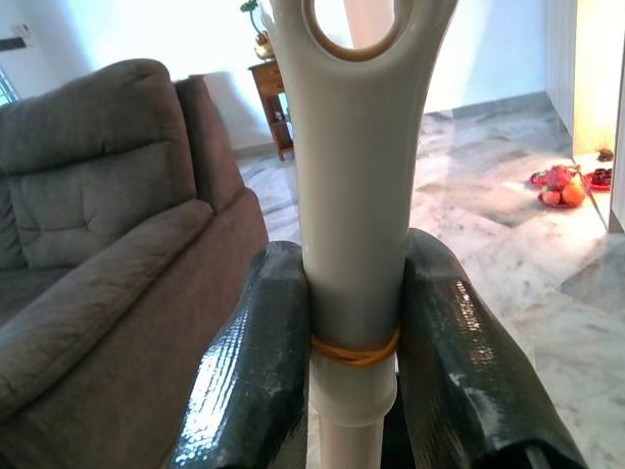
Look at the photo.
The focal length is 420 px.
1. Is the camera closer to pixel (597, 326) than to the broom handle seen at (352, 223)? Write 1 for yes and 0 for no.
0
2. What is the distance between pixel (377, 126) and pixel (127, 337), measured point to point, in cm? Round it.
92 centimeters
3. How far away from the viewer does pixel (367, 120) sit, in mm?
62 millimeters
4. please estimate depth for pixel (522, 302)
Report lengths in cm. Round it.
116 centimeters
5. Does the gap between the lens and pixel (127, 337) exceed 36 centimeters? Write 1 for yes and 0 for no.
1
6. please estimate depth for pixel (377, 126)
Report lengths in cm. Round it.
6 centimeters
